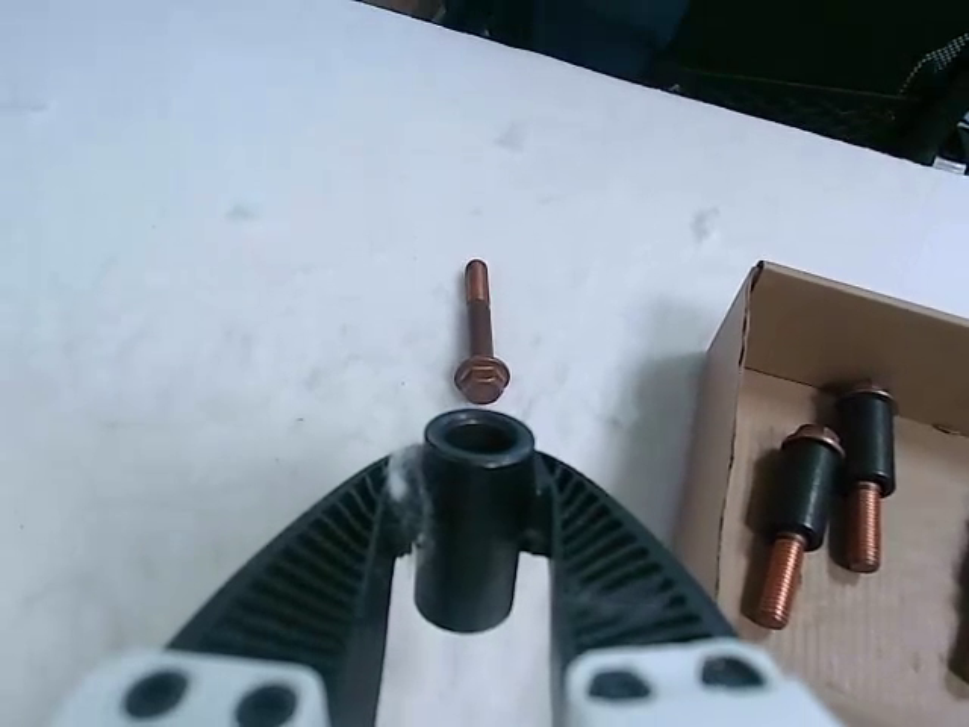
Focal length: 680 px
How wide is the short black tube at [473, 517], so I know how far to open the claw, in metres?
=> 0.018 m
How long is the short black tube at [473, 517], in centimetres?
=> Estimated 4.1 cm.
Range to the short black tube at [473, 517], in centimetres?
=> It's roughly 11.6 cm from the lens.
